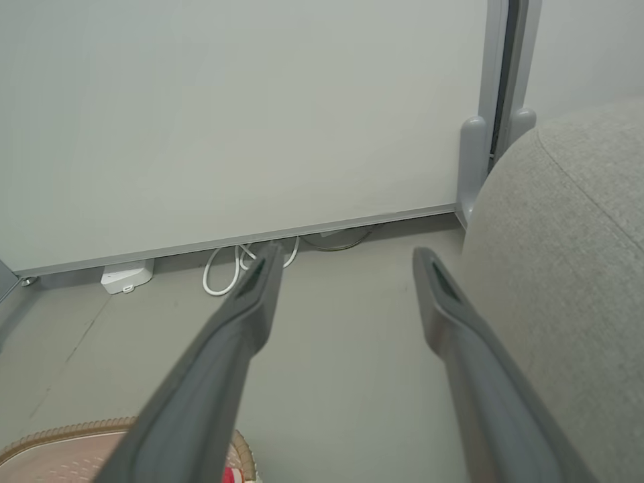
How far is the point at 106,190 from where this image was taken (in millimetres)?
583

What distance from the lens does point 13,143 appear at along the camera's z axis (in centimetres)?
52.9

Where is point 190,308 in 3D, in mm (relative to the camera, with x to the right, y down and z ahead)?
(-248, 127, 643)

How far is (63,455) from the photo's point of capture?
34.5cm

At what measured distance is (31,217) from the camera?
0.62 m

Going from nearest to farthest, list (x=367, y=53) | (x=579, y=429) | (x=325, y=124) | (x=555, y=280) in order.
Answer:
(x=579, y=429), (x=555, y=280), (x=367, y=53), (x=325, y=124)

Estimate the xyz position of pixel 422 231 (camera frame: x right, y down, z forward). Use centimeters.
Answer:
(21.4, -2.2, 68.5)

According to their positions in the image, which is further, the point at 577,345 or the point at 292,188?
the point at 292,188

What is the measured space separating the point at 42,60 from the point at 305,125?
0.36m

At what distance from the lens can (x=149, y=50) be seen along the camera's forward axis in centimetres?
44.4

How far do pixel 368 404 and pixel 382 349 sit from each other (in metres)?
0.08

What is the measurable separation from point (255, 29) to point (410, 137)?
0.878 feet

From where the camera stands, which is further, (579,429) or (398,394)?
(398,394)

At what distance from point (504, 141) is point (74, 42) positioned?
64.1 cm

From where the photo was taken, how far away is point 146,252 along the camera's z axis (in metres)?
0.68

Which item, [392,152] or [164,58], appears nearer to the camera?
[164,58]

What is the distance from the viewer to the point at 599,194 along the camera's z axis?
0.17 metres

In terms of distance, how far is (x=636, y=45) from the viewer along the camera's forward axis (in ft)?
1.37

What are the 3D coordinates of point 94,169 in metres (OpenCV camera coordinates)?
(-0.371, -0.118, 0.558)

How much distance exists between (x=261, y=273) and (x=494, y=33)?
50.6 cm

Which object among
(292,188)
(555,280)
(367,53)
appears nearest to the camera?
(555,280)

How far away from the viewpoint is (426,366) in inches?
18.13

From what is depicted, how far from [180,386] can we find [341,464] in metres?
0.41
